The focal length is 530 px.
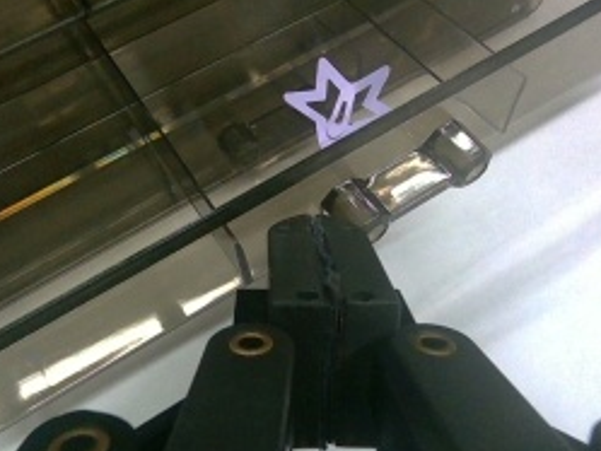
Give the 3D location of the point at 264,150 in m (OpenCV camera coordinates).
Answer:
(-0.013, -0.025, 0.178)

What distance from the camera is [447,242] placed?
0.514 ft

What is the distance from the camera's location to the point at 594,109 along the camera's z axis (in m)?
0.180

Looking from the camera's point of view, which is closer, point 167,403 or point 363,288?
point 363,288

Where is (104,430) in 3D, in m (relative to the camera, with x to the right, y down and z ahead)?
(-0.022, 0.024, 0.058)

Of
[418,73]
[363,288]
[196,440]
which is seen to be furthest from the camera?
[418,73]

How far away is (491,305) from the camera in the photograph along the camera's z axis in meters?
0.145

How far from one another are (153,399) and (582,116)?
16.0 cm

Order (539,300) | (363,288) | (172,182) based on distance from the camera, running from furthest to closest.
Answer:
(172,182) > (539,300) > (363,288)

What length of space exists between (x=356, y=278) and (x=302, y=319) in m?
0.012

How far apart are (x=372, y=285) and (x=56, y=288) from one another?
11.4 cm

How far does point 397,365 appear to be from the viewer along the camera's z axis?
0.071 metres

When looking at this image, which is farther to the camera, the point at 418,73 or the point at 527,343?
the point at 418,73

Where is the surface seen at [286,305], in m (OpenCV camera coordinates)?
(-0.002, 0.012, 0.076)

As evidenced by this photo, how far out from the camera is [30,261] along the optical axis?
16.1 cm

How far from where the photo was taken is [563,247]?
0.503 ft

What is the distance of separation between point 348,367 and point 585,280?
99 millimetres

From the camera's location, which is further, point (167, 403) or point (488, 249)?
point (488, 249)

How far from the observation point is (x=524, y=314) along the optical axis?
143mm

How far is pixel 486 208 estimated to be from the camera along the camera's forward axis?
0.532 feet

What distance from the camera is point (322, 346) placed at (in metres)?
0.077

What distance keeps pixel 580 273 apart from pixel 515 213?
0.080ft
